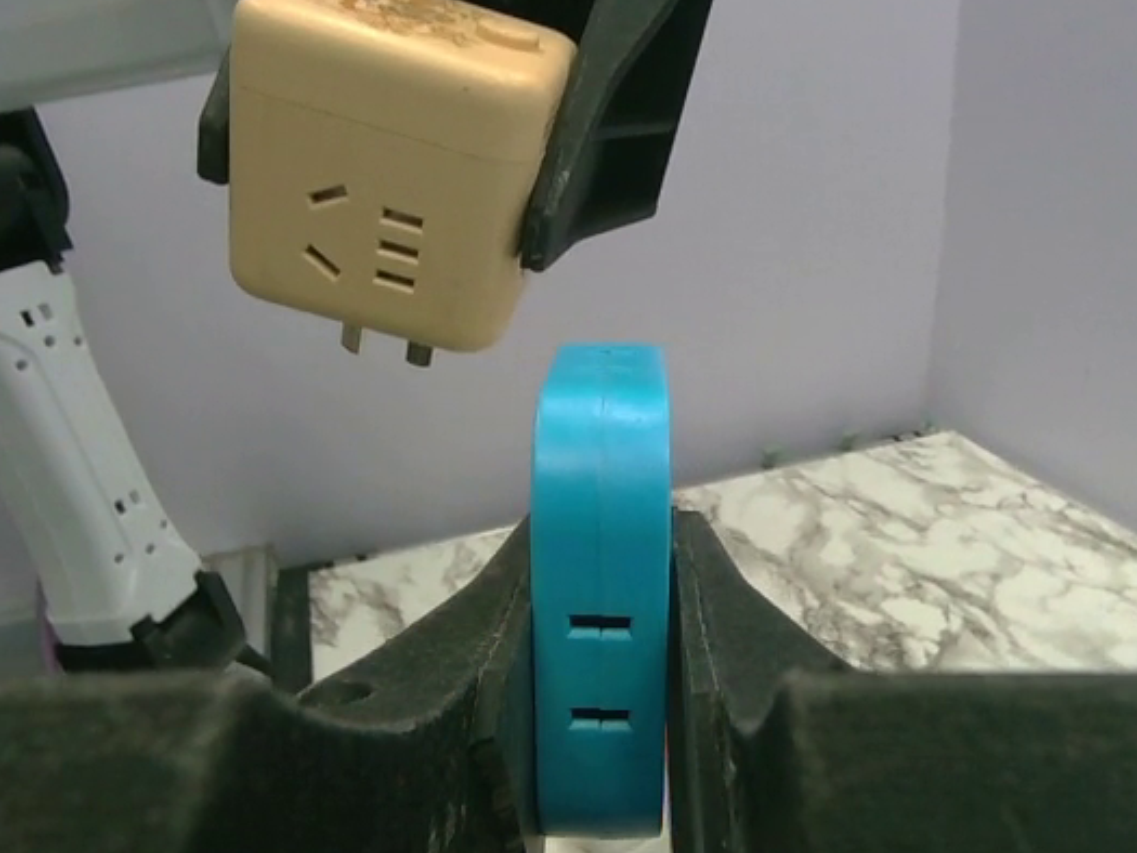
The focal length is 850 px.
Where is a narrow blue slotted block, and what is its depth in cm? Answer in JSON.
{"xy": [600, 442], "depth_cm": 9.6}
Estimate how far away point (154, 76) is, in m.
0.326
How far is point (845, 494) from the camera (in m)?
0.857
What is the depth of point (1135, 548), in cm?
75.4
